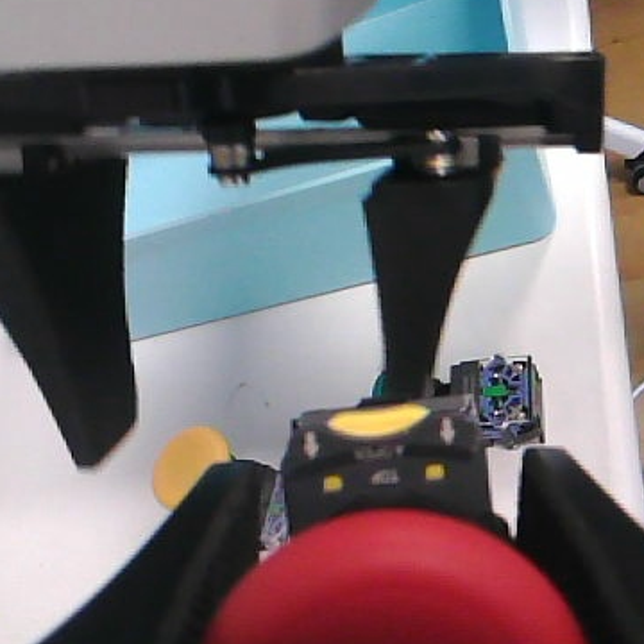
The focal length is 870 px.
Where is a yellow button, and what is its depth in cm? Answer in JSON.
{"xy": [199, 448], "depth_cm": 37.9}
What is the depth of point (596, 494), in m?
0.092
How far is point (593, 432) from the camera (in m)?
0.391
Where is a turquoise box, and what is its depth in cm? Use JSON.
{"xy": [215, 251], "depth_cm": 44.9}
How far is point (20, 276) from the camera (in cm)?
17.5
